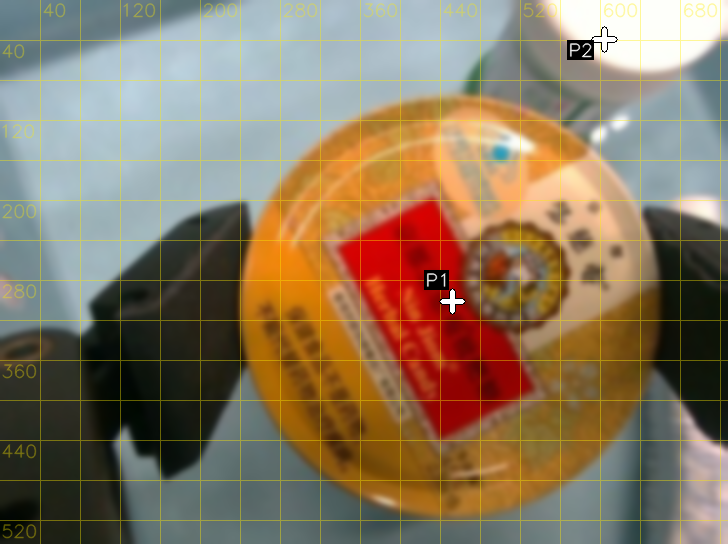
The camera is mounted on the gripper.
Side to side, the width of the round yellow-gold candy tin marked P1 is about 6cm.
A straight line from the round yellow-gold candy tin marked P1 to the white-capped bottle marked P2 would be 6cm long.
